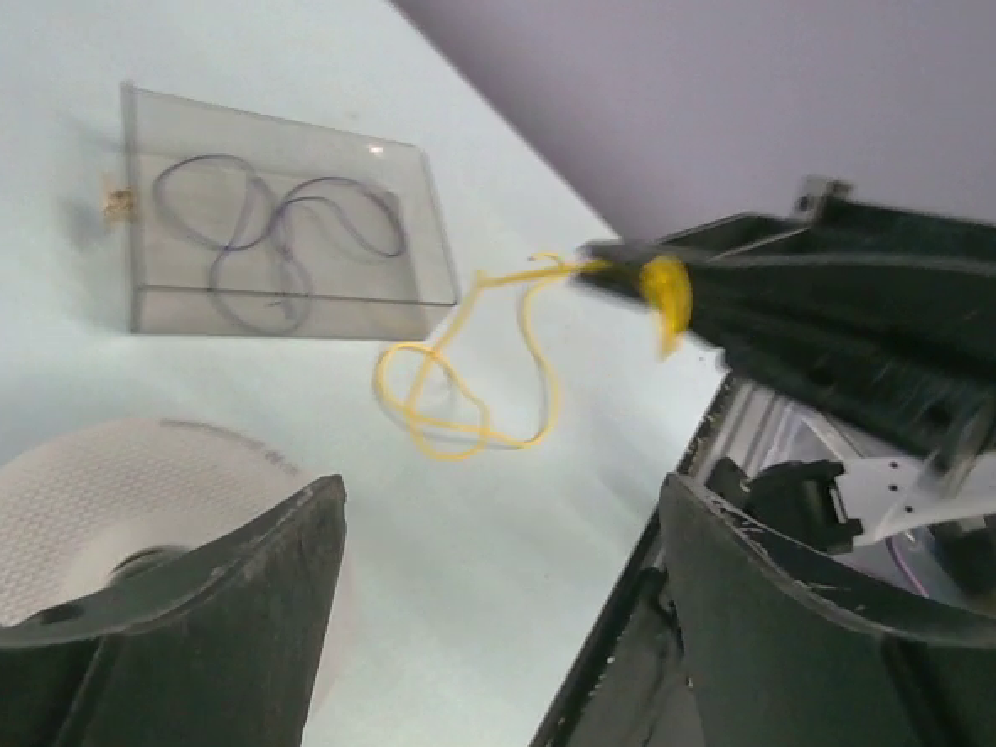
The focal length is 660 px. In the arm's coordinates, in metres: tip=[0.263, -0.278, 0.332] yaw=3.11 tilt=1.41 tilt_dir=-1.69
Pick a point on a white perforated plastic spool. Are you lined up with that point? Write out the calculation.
White perforated plastic spool: pixel (117, 489)
Going straight down, the gripper lands at: (252, 665)
Error right in the image ~ -0.092 m
Error up in the image ~ 0.071 m
Image right, in the arm's axes = (cos(yaw), sin(yaw)) = (cos(3.11), sin(3.11)) = (-1.000, 0.032)
Image up, in the arm's axes = (-sin(yaw), cos(yaw)) = (-0.032, -1.000)
Move = error right * image right + error up * image up = -0.092 * (-1.000, 0.032) + 0.071 * (-0.032, -1.000) = (0.090, -0.074) m
Goal = tip + move = (0.263, -0.278) + (0.090, -0.074) = (0.353, -0.352) m
Length of the move = sqrt(0.090**2 + (-0.074)**2) = 0.117 m
Lined up (within 0.02 m)? 0.117 >= 0.02, so no
